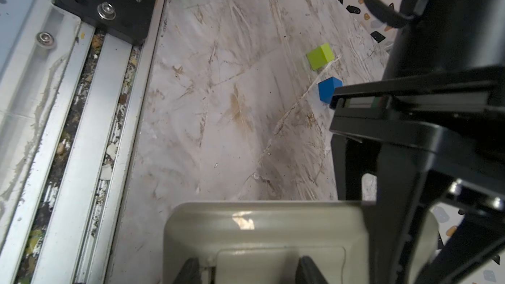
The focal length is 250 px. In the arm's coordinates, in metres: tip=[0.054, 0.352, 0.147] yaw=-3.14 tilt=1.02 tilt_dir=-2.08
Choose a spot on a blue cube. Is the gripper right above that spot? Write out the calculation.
Blue cube: pixel (325, 87)
Spot straight below the gripper: (241, 269)
Gap right in the image ≈ 0.265 m
Gap up in the image ≈ 0.227 m
Image right, in the arm's axes = (cos(yaw), sin(yaw)) = (cos(-3.14), sin(-3.14)) = (-1.000, -0.002)
Image up, in the arm's axes = (-sin(yaw), cos(yaw)) = (0.002, -1.000)
Move = gap right × image right + gap up × image up = 0.265 × (-1.000, -0.002) + 0.227 × (0.002, -1.000) = (-0.265, -0.228) m
New position = tip + move = (0.054, 0.352) + (-0.265, -0.228) = (-0.211, 0.124) m
Distance to move = √((-0.265)² + (-0.228)²) = 0.350 m
Lined up (within 0.02 m)? 0.350 ≥ 0.02, so no
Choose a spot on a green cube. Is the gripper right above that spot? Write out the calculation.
Green cube: pixel (321, 55)
Spot straight below the gripper: (241, 269)
Gap right in the image ≈ 0.244 m
Gap up in the image ≈ 0.271 m
Image right, in the arm's axes = (cos(yaw), sin(yaw)) = (cos(-3.14), sin(-3.14)) = (-1.000, -0.002)
Image up, in the arm's axes = (-sin(yaw), cos(yaw)) = (0.002, -1.000)
Move = gap right × image right + gap up × image up = 0.244 × (-1.000, -0.002) + 0.271 × (0.002, -1.000) = (-0.243, -0.271) m
New position = tip + move = (0.054, 0.352) + (-0.243, -0.271) = (-0.189, 0.081) m
Distance to move = √((-0.243)² + (-0.271)²) = 0.364 m
Lined up (within 0.02 m)? 0.364 ≥ 0.02, so no
